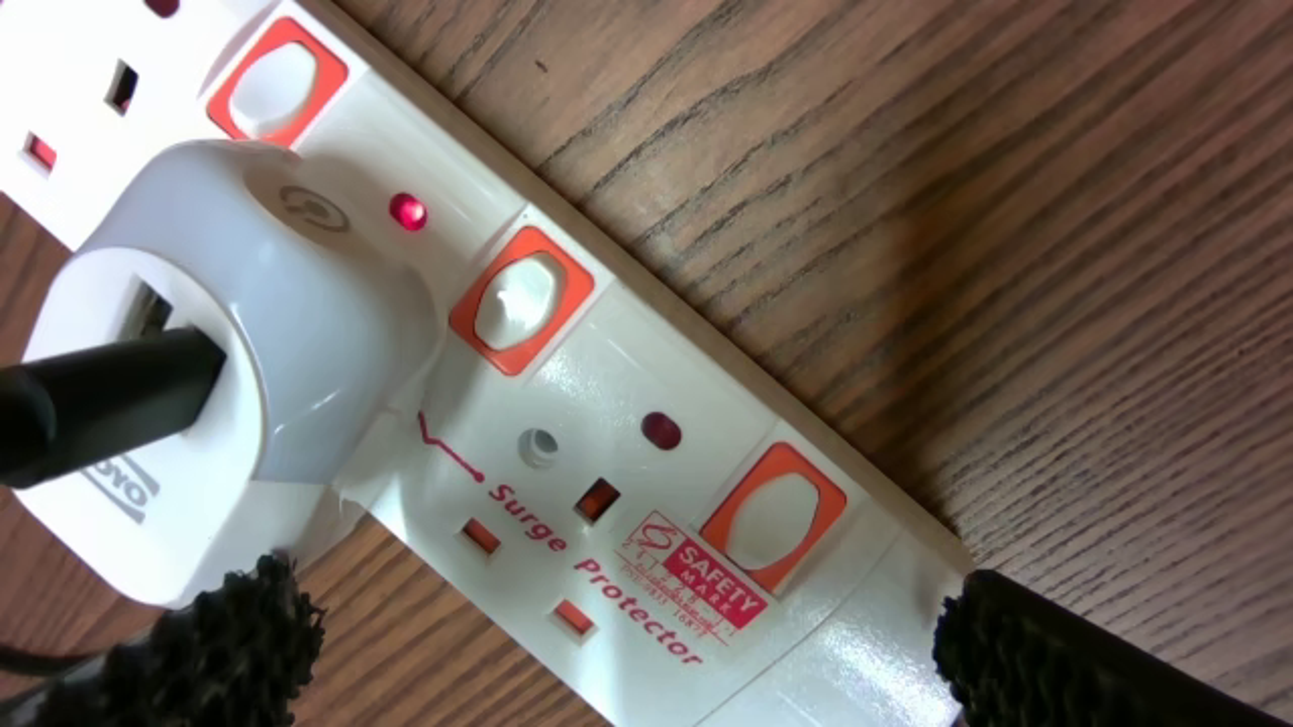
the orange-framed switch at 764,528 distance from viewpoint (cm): 10.6
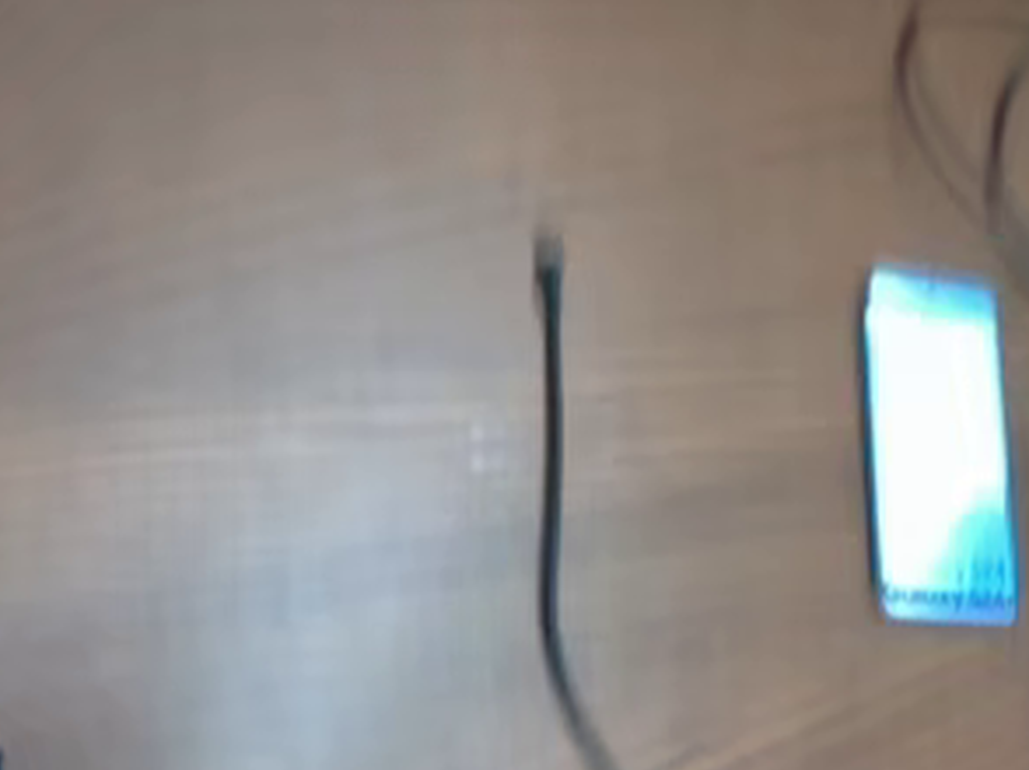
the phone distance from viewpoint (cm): 54.1
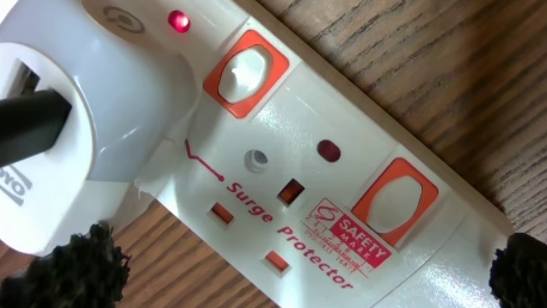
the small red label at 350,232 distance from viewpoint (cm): 10.9
